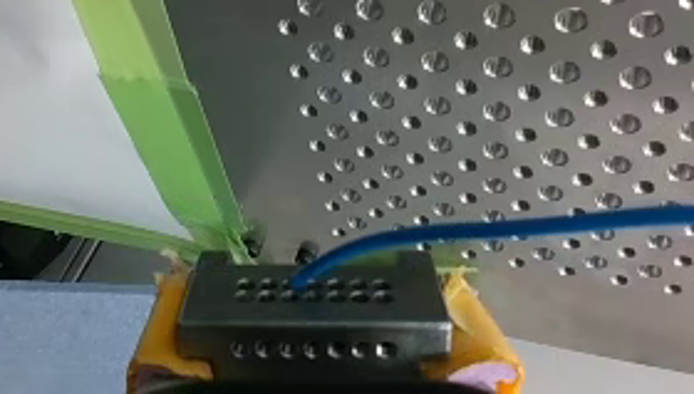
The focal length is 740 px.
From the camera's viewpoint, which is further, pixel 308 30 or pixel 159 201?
pixel 159 201

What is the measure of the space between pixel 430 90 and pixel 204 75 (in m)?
0.09

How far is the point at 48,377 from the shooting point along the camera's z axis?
0.49 meters

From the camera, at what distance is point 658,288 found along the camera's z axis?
31.2 cm

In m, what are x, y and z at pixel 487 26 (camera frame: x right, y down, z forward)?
(0.043, -0.052, 0.232)

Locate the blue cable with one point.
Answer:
[576,221]

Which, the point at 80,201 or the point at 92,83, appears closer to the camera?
the point at 92,83

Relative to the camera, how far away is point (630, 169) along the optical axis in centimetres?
26.4

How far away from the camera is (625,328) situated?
34.2 centimetres

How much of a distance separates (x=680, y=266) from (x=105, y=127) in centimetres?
24.9

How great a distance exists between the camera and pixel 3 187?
423mm

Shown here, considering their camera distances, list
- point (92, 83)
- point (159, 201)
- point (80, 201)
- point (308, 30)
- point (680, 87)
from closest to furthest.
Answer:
point (680, 87) < point (308, 30) < point (92, 83) < point (159, 201) < point (80, 201)

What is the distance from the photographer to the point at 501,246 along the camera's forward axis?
0.32 meters

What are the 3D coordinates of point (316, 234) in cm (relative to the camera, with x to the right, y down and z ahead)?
(-1.5, 1.8, 35.5)

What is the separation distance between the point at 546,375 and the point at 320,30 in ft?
0.82

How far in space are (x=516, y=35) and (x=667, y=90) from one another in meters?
0.05

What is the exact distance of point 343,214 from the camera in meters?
0.34

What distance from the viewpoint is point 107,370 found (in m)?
0.48
